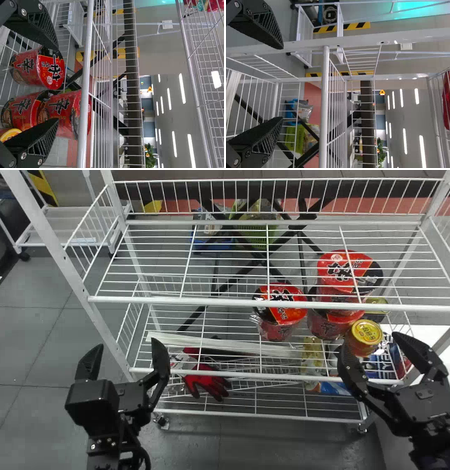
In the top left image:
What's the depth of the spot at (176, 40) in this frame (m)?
It's about 1.60 m away.
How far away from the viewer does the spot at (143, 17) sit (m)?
Estimated at 1.76 m.
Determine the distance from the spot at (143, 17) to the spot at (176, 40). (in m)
Somewhere around 0.51 m.
